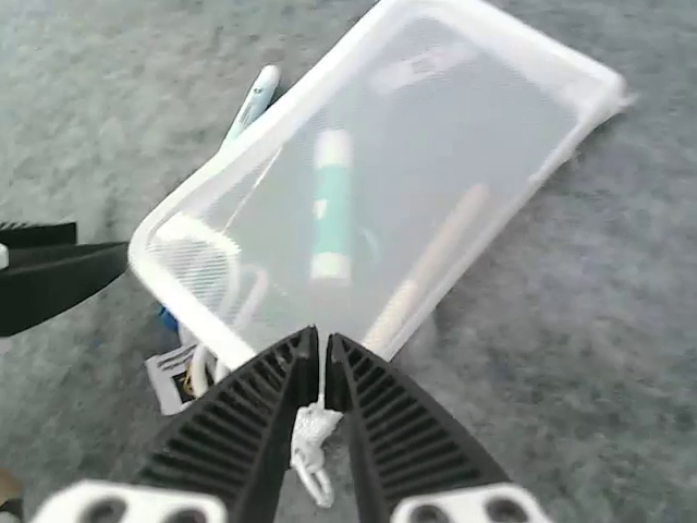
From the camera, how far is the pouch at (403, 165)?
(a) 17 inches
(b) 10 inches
(b) 10 inches
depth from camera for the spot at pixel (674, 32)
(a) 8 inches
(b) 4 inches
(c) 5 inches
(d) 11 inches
(d) 11 inches
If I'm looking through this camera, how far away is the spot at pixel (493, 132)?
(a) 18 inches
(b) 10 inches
(b) 10 inches
